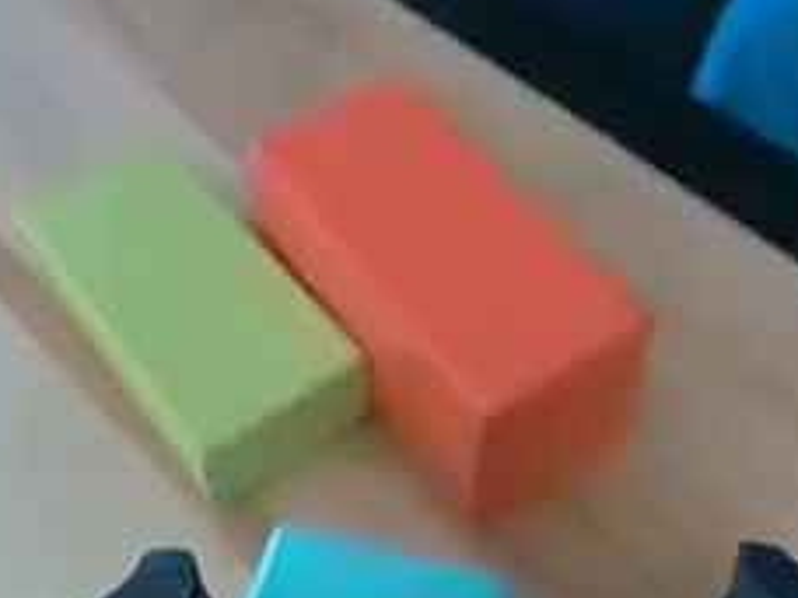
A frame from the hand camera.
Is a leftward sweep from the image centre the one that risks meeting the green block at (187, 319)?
Yes
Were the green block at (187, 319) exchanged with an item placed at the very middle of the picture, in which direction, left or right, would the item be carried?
Left
